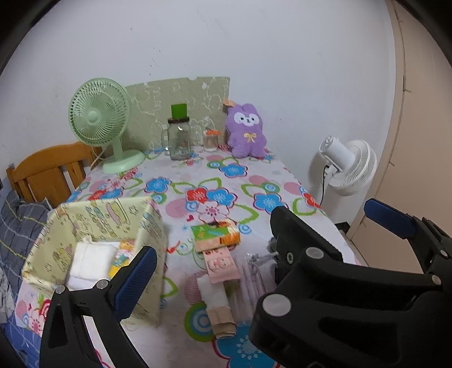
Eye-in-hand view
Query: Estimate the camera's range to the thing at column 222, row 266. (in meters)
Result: 0.228
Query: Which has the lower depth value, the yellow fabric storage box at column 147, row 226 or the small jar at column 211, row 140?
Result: yellow fabric storage box
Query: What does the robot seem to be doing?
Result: It seems to be handling or sorting a group of small items on a table with a patterned cover.
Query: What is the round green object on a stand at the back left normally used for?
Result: Blowing air to cool people
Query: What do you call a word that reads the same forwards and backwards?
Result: A palindrome
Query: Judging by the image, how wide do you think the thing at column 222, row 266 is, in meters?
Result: 0.041
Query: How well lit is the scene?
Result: The scene is brightly and fairly evenly lit.
